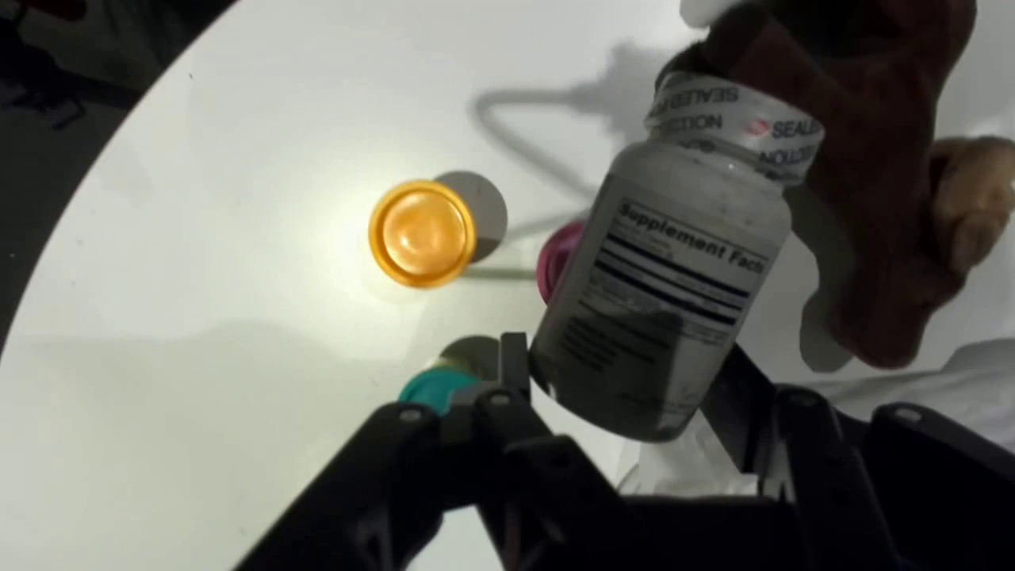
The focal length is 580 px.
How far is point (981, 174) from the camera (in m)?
0.265
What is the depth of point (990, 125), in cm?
31.1
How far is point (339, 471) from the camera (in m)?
0.100
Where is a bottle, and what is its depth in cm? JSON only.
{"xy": [685, 232], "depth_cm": 11.4}
